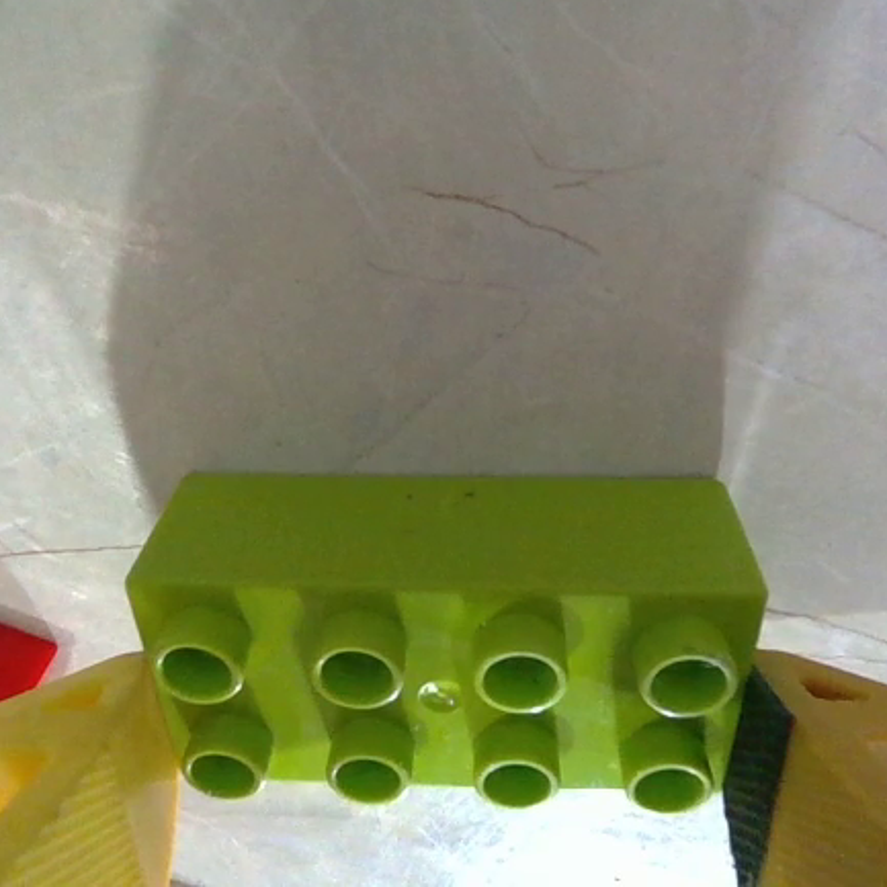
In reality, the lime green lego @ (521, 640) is 35mm wide.
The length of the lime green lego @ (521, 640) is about 62mm.
